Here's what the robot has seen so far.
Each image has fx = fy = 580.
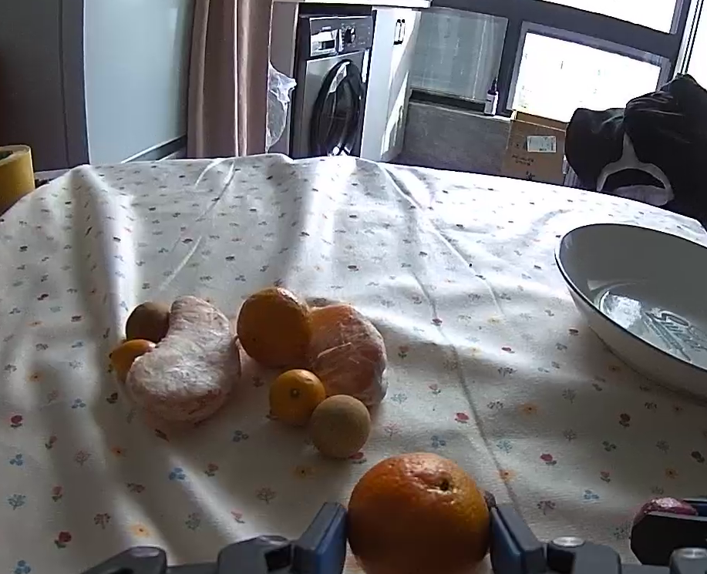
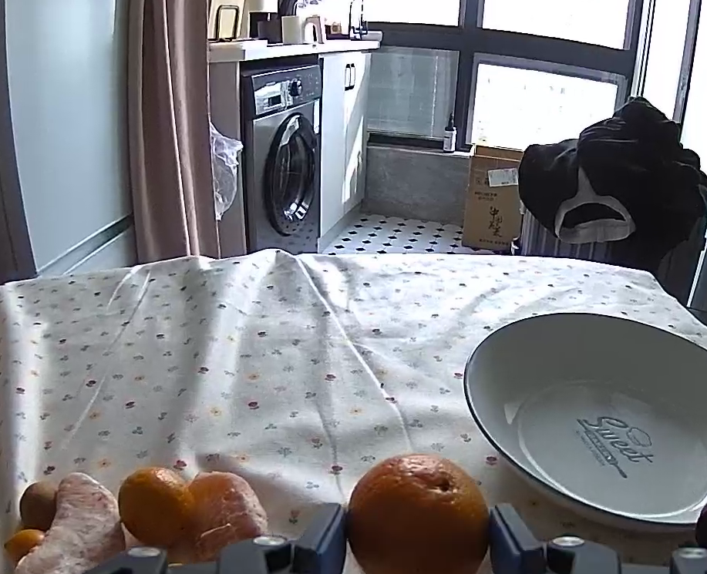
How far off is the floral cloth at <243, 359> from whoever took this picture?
1.3 ft
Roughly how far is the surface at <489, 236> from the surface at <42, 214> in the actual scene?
6.5 ft
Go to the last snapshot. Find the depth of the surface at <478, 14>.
8.3 ft
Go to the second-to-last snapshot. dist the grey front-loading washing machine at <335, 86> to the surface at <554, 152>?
3.6 ft
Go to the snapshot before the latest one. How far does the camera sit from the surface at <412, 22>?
8.3 ft
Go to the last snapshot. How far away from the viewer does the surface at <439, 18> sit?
8.7 ft
